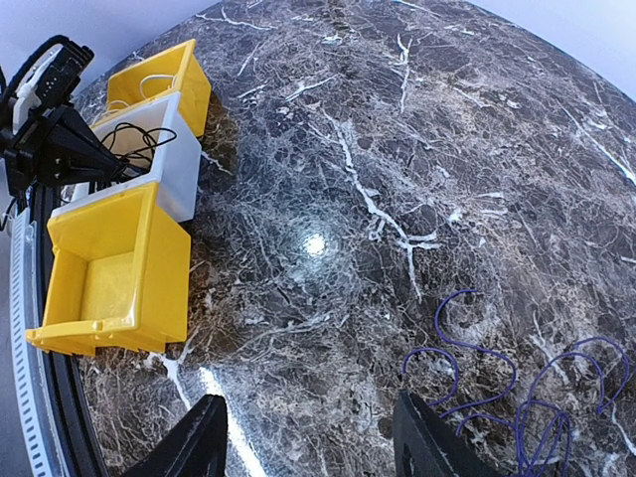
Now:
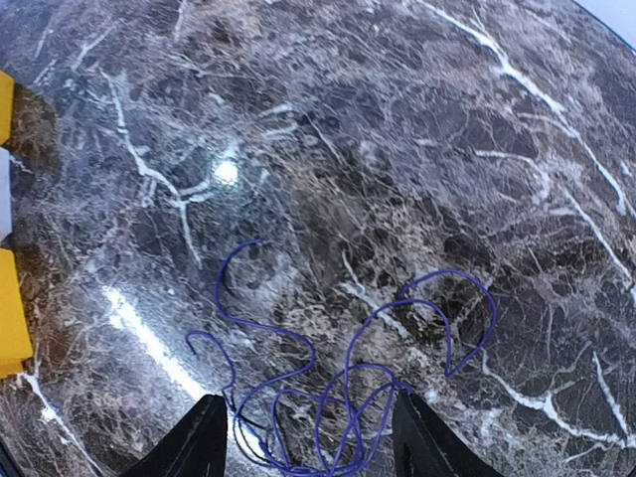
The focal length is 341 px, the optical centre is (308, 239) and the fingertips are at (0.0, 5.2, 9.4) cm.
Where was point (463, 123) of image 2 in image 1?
[614, 235]
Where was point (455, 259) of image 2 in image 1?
[604, 331]
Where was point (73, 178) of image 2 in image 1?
[287, 193]
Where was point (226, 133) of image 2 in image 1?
[451, 201]
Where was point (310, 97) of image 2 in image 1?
[516, 192]
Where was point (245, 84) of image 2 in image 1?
[467, 168]
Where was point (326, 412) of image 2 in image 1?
[499, 439]
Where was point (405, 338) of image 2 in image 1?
[566, 385]
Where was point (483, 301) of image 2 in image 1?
[618, 366]
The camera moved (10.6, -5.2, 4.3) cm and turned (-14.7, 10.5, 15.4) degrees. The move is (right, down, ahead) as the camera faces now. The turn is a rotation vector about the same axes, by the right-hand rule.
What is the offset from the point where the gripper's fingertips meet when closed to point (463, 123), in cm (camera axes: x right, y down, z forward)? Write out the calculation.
Match in image 1: (614, 235)
Lens distortion: too large to triangulate
Depth by eye ≈ 19.7 cm
Right of the camera ≈ 10.1 cm
Down from the camera ≈ -7.5 cm
From the fingertips = (right, down, depth) - fingertips = (10.1, -7.5, 19.7) - (0.0, 5.2, 9.4) = (10.1, -12.7, 10.3) cm
Would the fingertips close on that exact spot? no
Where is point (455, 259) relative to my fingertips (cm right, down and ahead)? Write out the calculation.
Match in image 1: (604, 331)
Lens distortion: noticeable, but triangulation still works here
Corrected for the turn = (604, 331) rotated by (14.7, -10.5, -15.4) degrees = (508, 174)
Disparity in y = 174 - 259 = -85 px
Pixels from centre = 174 - 239 = -65 px
Depth = (focal length × move down - pixels from centre × move ahead) / disparity = (341 × (-5.2) - (-65) × 4.3) / (-85) = (-1773.2 - (-279.5)) / (-85) = -1493.7 / (-85) = 17.6 cm
Right of the camera ≈ 8.1 cm
Down from the camera ≈ 1.1 cm
From the fingertips = (right, down, depth) - fingertips = (8.1, 1.1, 17.6) - (0.0, 5.2, 9.4) = (8.1, -4.1, 8.2) cm
Would the fingertips close on that exact spot? no
